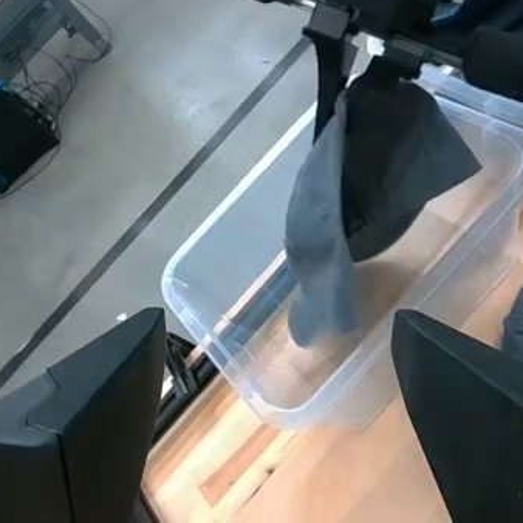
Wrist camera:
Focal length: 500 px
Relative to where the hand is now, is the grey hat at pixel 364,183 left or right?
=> right
